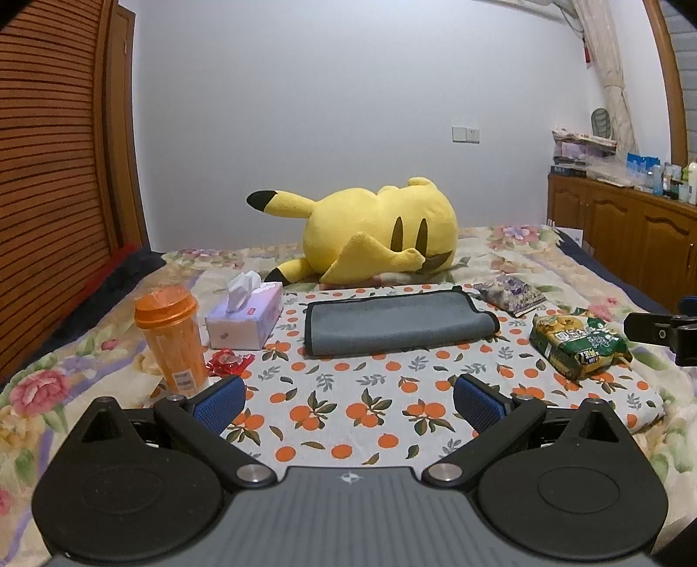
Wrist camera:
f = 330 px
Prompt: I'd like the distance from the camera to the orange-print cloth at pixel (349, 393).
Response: Its depth is about 39.3 cm.

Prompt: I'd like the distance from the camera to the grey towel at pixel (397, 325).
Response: Its depth is about 50.9 cm.

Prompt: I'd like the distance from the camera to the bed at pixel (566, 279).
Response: Its depth is about 73.7 cm.

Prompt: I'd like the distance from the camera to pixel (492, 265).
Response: Its depth is about 85.2 cm.

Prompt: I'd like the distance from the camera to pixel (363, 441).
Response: Its depth is about 31.7 cm.

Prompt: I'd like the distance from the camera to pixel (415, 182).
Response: Its depth is about 82.9 cm.

